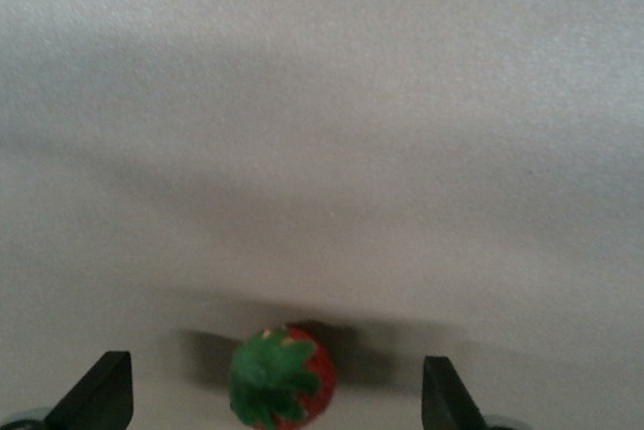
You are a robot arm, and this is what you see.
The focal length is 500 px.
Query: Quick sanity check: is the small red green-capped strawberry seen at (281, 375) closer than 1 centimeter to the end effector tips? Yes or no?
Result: No
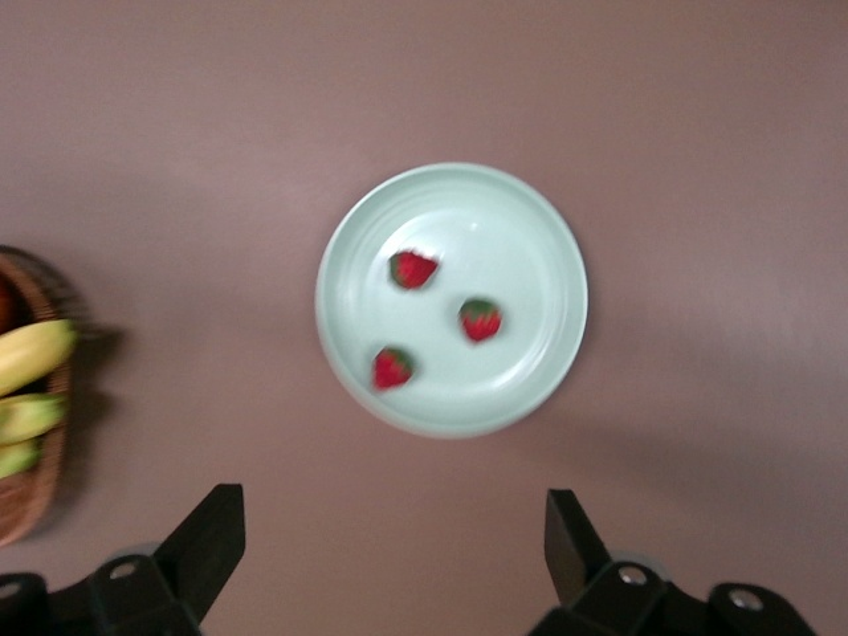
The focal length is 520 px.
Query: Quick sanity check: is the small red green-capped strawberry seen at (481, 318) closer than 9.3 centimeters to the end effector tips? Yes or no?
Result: No
